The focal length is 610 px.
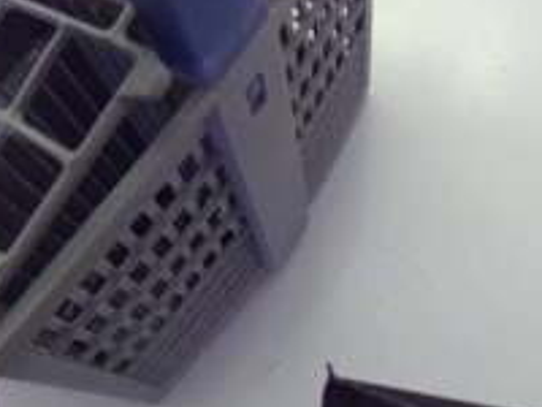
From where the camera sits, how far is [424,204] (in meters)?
0.21

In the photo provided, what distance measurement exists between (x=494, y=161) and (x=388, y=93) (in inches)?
1.87

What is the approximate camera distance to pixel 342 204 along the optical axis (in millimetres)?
217

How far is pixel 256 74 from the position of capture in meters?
0.12

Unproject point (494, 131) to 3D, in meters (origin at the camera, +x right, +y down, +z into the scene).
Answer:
(0.085, -0.027, 0.221)

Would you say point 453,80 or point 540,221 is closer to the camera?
point 540,221

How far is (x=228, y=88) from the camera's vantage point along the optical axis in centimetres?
11.2

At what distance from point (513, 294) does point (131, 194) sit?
0.493ft

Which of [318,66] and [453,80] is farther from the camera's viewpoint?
[453,80]

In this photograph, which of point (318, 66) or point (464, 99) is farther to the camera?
point (464, 99)

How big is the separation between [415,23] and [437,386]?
142 mm

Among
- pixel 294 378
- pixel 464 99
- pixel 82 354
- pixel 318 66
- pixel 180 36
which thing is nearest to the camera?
pixel 180 36

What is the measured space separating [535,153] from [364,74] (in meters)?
0.07

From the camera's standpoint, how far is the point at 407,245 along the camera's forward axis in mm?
209

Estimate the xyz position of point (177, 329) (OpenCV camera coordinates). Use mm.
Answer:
(-24, 33, 159)

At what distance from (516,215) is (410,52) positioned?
7.6 centimetres

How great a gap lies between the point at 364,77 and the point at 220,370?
0.367ft

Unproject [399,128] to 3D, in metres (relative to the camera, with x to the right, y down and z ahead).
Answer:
(0.049, -0.028, 0.225)

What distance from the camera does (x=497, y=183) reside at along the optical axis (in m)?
0.21

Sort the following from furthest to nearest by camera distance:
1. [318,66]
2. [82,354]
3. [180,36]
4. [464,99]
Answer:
[464,99], [318,66], [82,354], [180,36]

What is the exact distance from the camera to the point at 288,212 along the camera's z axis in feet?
0.59

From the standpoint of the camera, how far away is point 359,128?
22.7 centimetres

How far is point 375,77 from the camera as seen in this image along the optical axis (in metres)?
0.23
